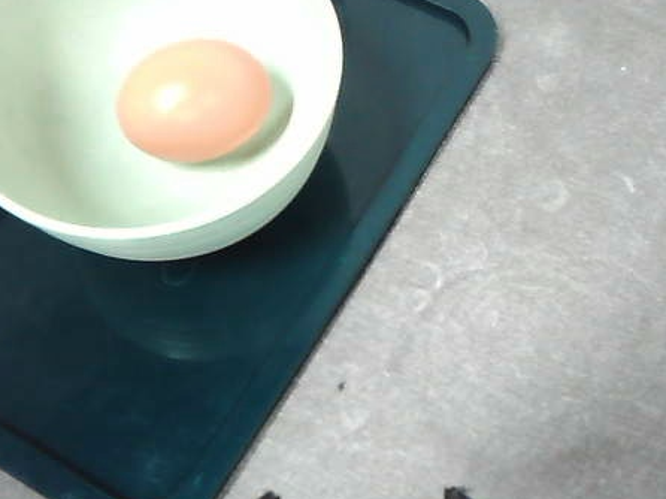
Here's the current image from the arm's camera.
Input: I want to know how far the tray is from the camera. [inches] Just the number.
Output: 9.9
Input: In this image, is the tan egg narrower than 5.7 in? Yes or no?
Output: yes
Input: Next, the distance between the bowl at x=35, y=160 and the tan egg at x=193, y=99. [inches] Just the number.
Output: 2.5
